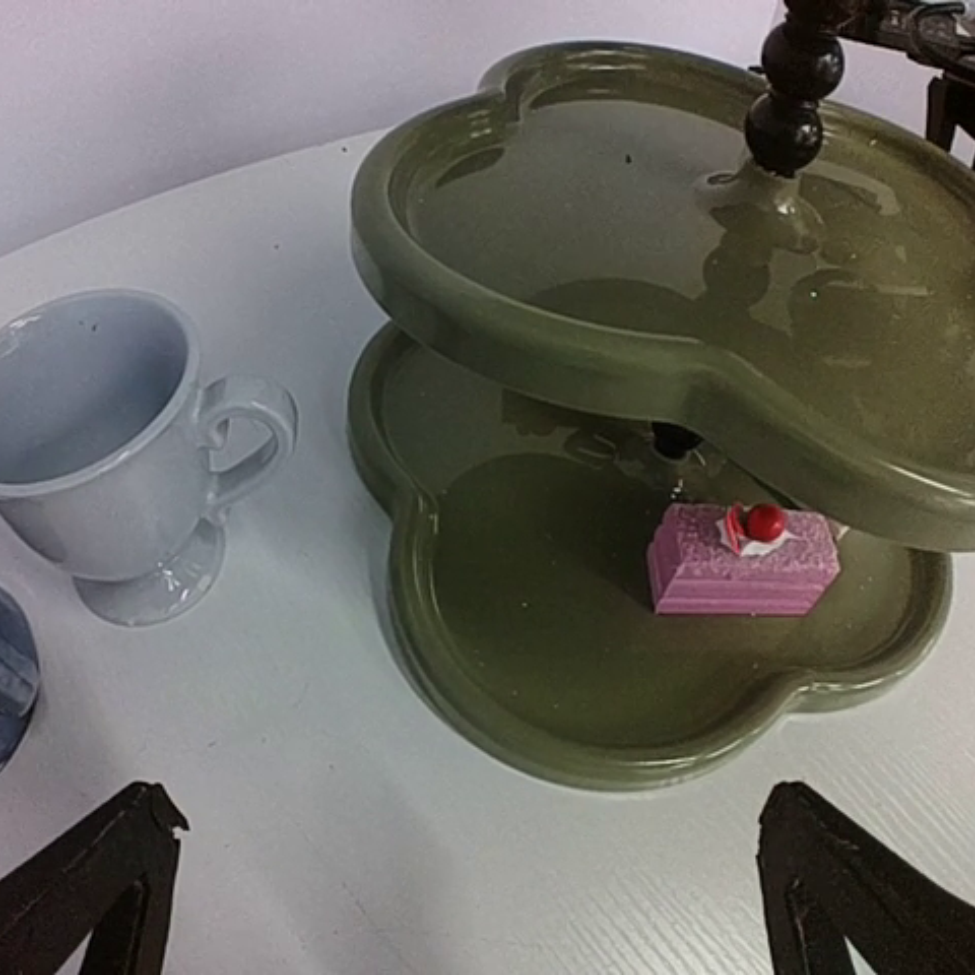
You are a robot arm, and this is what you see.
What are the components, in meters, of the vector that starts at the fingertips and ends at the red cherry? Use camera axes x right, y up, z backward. (0.102, 0.036, -0.132)
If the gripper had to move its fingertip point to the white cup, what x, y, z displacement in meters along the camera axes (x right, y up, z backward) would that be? (-0.138, 0.067, -0.135)
